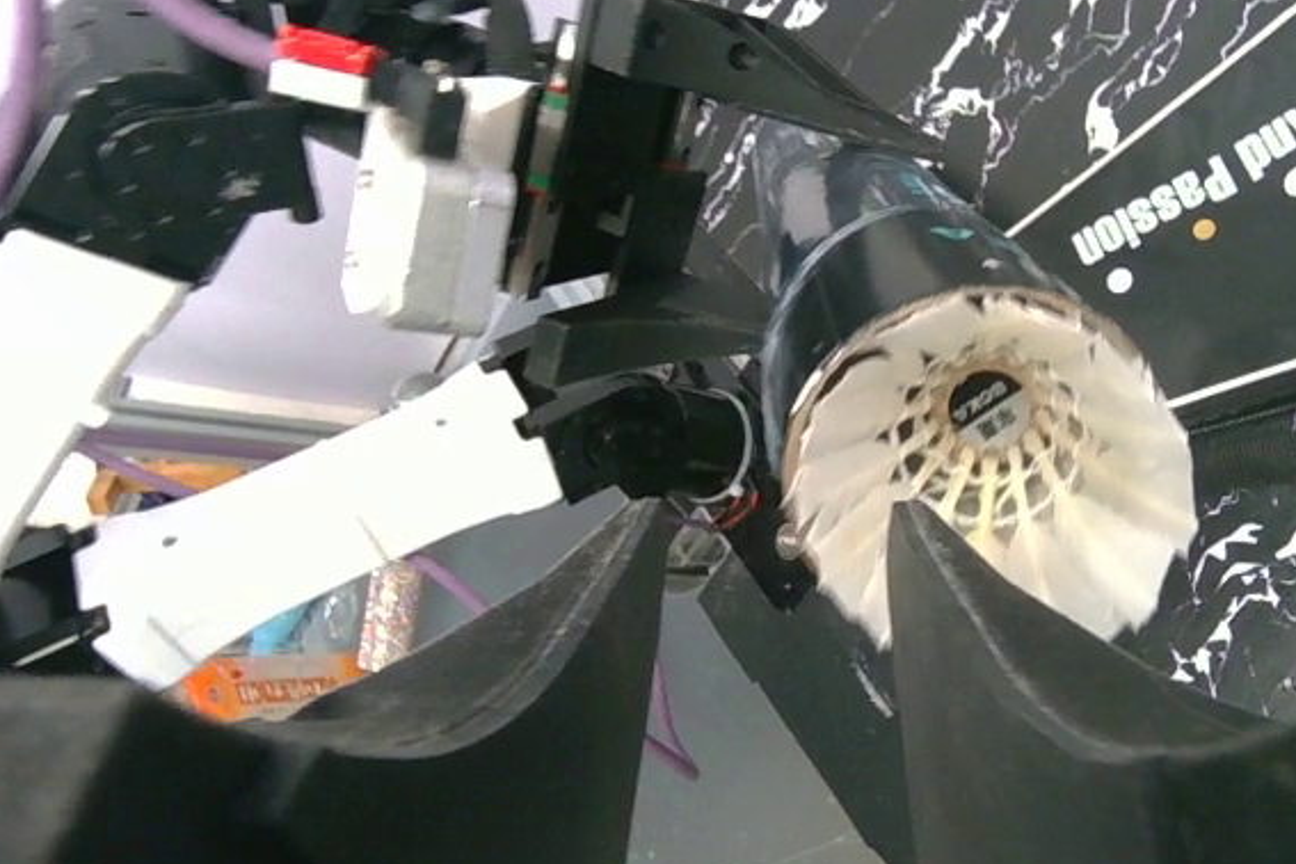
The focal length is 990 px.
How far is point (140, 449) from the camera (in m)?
0.674
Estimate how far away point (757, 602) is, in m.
0.547
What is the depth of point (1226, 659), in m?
0.382
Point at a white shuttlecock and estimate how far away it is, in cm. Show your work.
Pixel: (988, 412)
Opposite edges: (785, 472), (1189, 460)
Size in pixels = sqrt((1189 - 785)**2 + (472 - 460)**2) = 404 px
Real size ~ 7.2 cm
Distance = focal length * real size / size in pixels = 990 * 7.2 / 404 = 17.6 cm
